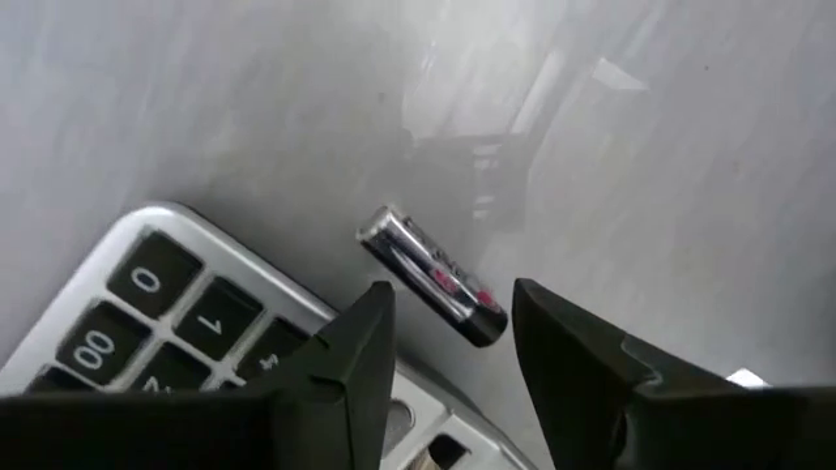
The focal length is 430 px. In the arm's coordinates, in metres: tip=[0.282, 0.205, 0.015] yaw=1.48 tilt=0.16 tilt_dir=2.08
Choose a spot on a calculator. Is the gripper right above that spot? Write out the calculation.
Calculator: pixel (196, 325)
Where the gripper would land: (459, 307)
Error right in the image: about -0.062 m
Error up in the image: about 0.001 m
Image right, in the arm's axes = (cos(yaw), sin(yaw)) = (cos(1.48), sin(1.48)) = (0.091, 0.996)
Image up, in the arm's axes = (-sin(yaw), cos(yaw)) = (-0.996, 0.091)
Move = error right * image right + error up * image up = -0.062 * (0.091, 0.996) + 0.001 * (-0.996, 0.091) = (-0.007, -0.062) m
Target = tip + move = (0.282, 0.205) + (-0.007, -0.062) = (0.275, 0.143) m
Length of the move = sqrt((-0.007)^2 + (-0.062)^2) = 0.062 m
Lined up (within 0.02 m)? 0.062 >= 0.02, so no
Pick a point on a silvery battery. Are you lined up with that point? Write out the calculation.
Silvery battery: pixel (431, 277)
Where the gripper would land: (459, 307)
Error right in the image: about -0.008 m
Error up in the image: about 0.008 m
Image right, in the arm's axes = (cos(yaw), sin(yaw)) = (cos(1.48), sin(1.48)) = (0.091, 0.996)
Image up, in the arm's axes = (-sin(yaw), cos(yaw)) = (-0.996, 0.091)
Move = error right * image right + error up * image up = -0.008 * (0.091, 0.996) + 0.008 * (-0.996, 0.091) = (-0.009, -0.007) m
Target = tip + move = (0.282, 0.205) + (-0.009, -0.007) = (0.273, 0.198) m
Length of the move = sqrt((-0.009)^2 + (-0.007)^2) = 0.011 m
Lined up (within 0.02 m)? 0.011 < 0.02, so yes
